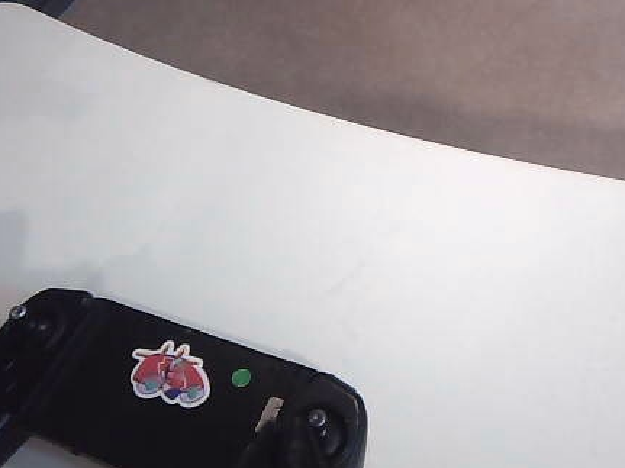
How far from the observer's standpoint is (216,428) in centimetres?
34.4

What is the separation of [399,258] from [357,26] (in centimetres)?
126.7

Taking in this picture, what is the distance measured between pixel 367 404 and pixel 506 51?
126.5cm

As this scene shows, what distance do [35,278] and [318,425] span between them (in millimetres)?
225

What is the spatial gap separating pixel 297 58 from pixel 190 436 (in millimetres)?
1307

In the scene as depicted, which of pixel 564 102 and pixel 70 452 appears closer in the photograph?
pixel 70 452

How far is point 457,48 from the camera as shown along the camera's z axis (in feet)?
4.859

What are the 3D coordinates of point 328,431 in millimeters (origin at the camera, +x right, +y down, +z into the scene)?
(8, 94, 323)

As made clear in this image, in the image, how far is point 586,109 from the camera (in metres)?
1.339

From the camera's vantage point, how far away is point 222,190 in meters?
0.455

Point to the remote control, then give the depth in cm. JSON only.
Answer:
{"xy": [96, 394], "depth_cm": 36.1}

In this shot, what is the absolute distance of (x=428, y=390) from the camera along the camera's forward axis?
36.8 cm

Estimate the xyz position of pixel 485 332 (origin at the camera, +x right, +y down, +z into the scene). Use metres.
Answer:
(0.100, 0.057, 0.379)

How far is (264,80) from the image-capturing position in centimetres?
152.5

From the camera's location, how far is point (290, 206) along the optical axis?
1.448 ft

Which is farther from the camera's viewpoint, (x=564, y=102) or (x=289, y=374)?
(x=564, y=102)

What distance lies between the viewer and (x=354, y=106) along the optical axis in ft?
4.733
